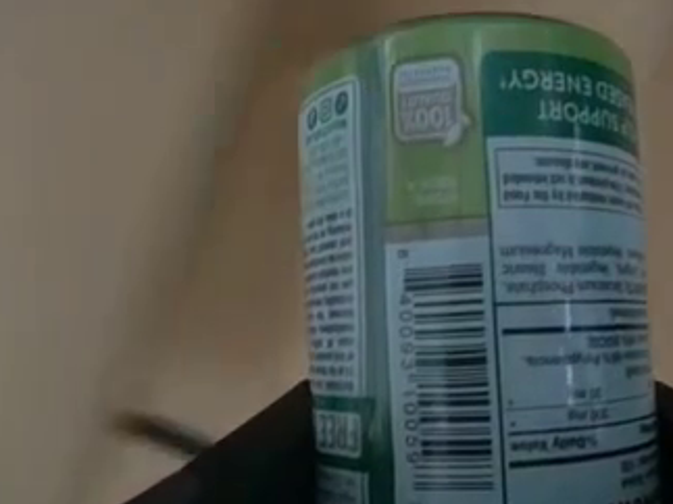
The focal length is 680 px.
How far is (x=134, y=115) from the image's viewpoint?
0.308 metres

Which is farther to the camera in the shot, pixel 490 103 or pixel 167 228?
pixel 167 228

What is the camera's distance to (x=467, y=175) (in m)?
0.077

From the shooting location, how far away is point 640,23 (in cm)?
26.2

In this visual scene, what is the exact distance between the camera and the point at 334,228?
85 millimetres

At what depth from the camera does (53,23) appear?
0.314m

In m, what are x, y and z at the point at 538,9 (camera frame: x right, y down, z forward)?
(0.082, -0.098, 0.270)

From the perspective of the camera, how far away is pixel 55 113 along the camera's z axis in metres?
0.316

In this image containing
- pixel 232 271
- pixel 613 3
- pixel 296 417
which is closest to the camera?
pixel 296 417

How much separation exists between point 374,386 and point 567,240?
0.028 m

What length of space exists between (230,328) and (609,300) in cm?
24.1

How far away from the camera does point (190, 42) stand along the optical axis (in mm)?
301

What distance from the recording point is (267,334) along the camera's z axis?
0.983 feet

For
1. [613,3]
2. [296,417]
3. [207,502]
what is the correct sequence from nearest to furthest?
[207,502], [296,417], [613,3]

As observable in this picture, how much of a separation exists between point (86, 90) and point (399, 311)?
27.2 cm

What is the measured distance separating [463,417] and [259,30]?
0.252 meters

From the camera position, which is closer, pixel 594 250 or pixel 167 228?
pixel 594 250

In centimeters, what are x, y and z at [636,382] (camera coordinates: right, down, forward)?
(3.7, 1.6, 7.8)

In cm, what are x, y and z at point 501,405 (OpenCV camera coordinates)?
(1.8, 1.7, 7.2)

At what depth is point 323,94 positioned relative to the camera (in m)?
0.090

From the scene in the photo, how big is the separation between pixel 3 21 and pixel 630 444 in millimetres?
326

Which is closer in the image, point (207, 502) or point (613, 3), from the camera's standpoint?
point (207, 502)

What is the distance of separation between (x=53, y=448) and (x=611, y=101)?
0.312m
